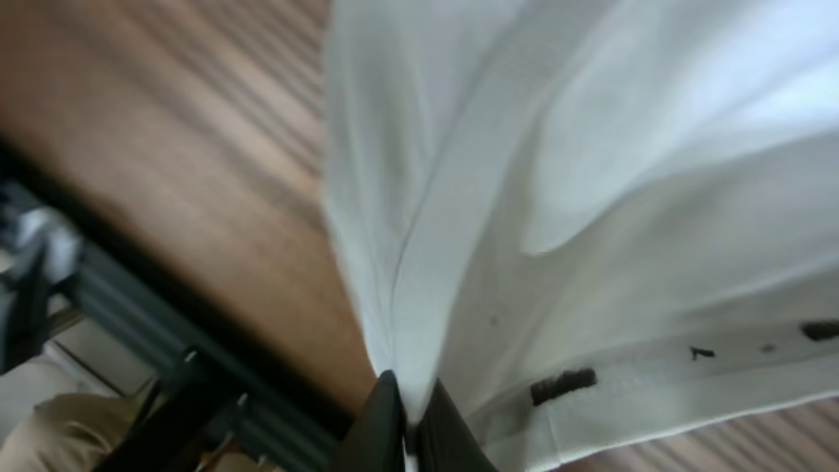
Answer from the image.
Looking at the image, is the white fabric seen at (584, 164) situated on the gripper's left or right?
right

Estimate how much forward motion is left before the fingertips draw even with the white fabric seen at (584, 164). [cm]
7.4 cm

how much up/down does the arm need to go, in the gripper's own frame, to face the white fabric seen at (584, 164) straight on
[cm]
3.2 cm up

